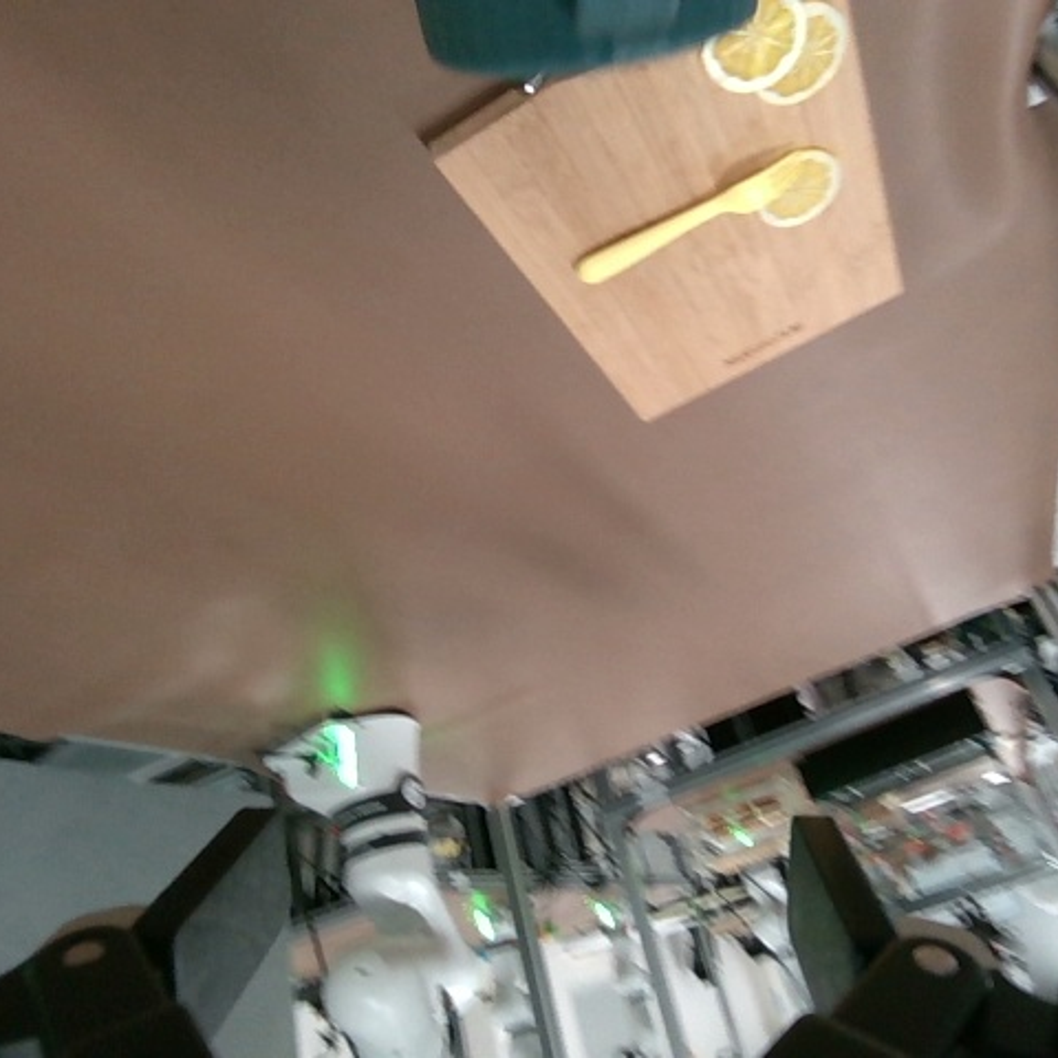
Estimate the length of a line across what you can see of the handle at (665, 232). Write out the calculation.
Real size ≈ 10.6 cm
Edges: (578, 276), (724, 203)
Apparent size = √((724 - 578)² + (276 - 203)²) = 163 px
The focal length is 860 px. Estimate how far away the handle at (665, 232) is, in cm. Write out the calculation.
Distance = focal length · real size / apparent size = 860 · 10.6 / 163 = 55.9 cm
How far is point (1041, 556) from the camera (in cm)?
140.9
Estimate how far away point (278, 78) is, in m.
0.431
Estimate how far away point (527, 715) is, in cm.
138.6
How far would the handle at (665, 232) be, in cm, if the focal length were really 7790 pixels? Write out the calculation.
Distance = focal length · real size / apparent size = 7790 · 10.6 / 163 = 506.6 cm
